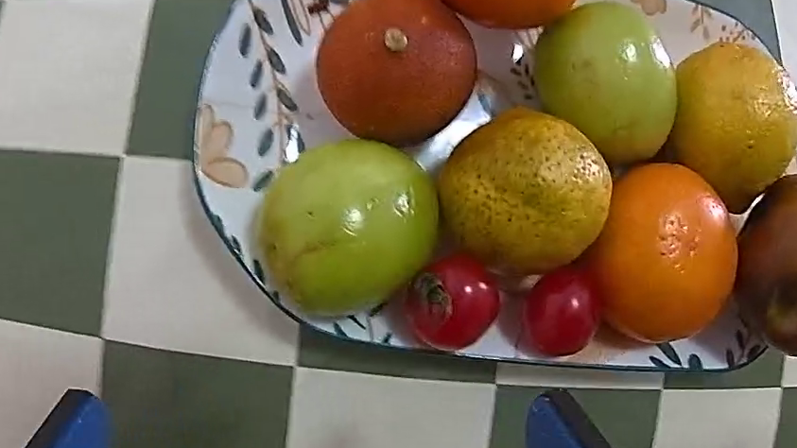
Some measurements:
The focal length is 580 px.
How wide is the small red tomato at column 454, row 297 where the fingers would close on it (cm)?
3.0 centimetres.
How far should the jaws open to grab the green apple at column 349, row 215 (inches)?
2.3 inches.
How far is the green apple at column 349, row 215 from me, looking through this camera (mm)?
169 millimetres.
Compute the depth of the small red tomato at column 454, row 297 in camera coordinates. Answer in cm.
17.7 centimetres.
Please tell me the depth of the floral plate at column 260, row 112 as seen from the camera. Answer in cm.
21.6 centimetres.
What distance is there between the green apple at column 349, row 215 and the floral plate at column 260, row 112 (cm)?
6.9 centimetres.
